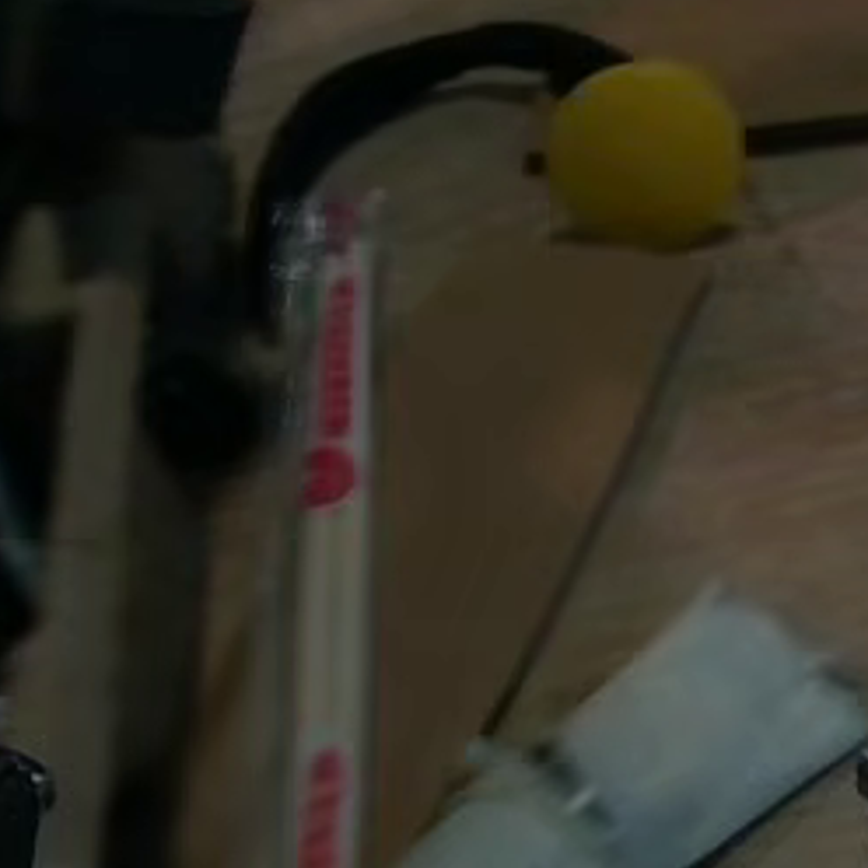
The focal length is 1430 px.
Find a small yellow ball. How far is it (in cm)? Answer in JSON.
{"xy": [642, 141], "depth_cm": 23.9}
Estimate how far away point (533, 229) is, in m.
0.261
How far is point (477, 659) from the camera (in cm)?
20.0
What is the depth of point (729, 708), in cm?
18.1
